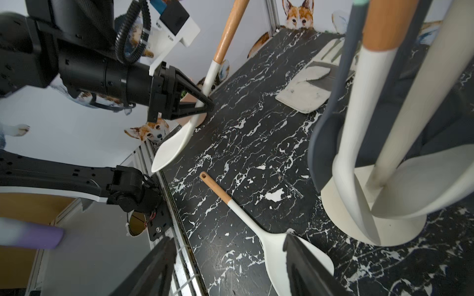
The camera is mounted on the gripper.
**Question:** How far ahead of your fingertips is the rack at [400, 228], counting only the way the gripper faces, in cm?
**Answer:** Roughly 11.5 centimetres ahead of the tips.

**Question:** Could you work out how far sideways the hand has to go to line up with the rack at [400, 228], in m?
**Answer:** 0.258 metres right, more or less.

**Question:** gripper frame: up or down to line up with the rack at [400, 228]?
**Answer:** Shift down.

